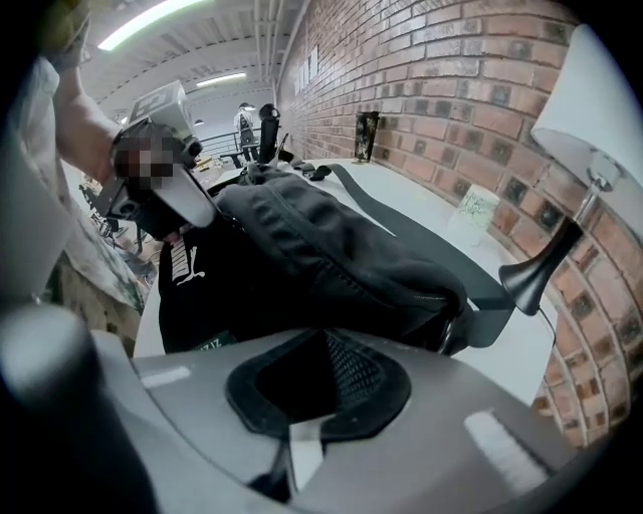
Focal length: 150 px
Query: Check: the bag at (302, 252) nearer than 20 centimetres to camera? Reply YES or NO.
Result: YES
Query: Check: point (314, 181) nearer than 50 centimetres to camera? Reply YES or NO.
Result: YES
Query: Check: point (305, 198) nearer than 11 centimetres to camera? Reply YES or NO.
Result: NO
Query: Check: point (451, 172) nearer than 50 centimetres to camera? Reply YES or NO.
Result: YES
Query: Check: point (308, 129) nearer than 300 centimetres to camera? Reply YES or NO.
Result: YES
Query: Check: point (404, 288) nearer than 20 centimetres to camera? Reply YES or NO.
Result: YES
